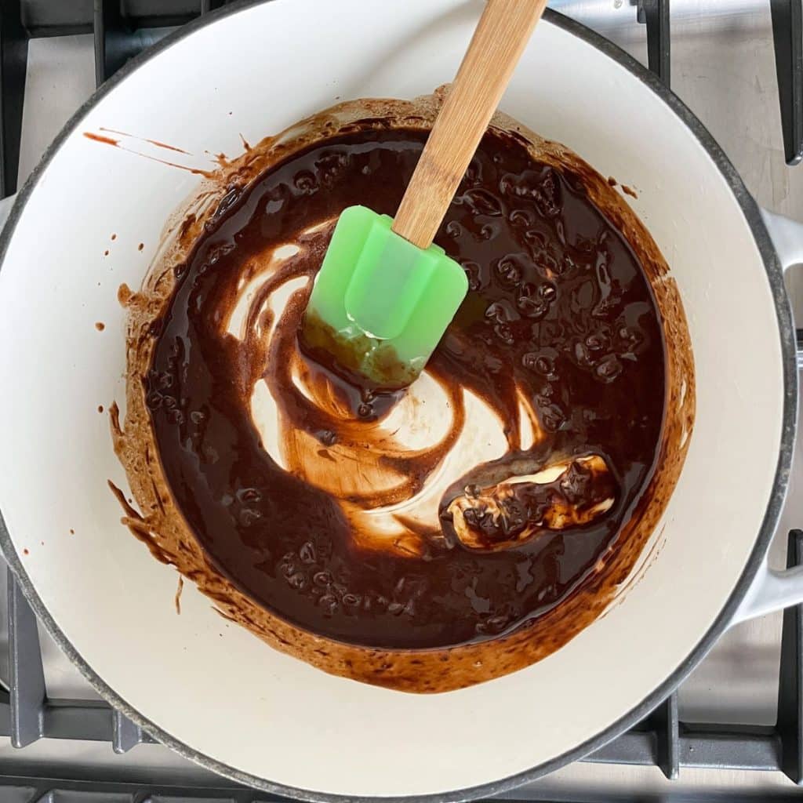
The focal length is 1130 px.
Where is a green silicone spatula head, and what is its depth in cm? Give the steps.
Pixel: (381, 299)
Endpoints: (375, 212), (388, 386)
Size in the image = √((388 - 375)² + (386 - 212)²) = 174 px
True size ≈ 7.1 cm
Depth = focal length · true size / size in the image = 1130 · 7.1 / 174 = 46.1 cm
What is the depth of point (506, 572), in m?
0.495
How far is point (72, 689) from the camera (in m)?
0.505
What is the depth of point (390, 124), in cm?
49.3
